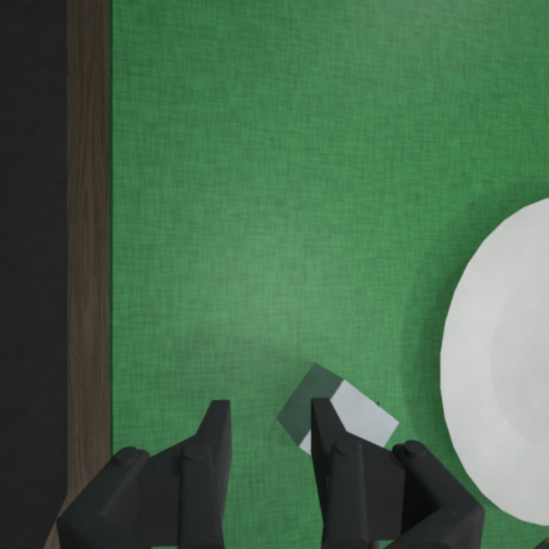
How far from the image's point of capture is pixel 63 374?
2.573ft

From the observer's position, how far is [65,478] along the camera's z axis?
2.620 feet

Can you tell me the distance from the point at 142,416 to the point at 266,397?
0.235 ft

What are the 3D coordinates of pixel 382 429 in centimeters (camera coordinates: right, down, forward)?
(6.0, 8.5, 20.3)

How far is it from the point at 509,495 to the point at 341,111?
0.293m

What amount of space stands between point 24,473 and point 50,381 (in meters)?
0.170

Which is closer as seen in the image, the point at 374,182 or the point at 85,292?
the point at 374,182

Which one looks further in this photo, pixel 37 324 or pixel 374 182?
pixel 37 324

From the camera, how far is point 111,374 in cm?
20.3

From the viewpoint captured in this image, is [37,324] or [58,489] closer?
[37,324]

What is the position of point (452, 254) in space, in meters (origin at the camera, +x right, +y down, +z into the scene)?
(0.128, -0.014, 0.266)

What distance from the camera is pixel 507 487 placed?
26.4 cm

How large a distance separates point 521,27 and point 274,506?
0.388 m

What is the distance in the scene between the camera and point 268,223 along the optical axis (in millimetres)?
227

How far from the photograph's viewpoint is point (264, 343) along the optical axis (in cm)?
22.6

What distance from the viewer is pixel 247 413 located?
22.4 centimetres

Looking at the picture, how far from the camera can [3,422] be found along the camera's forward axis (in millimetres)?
496
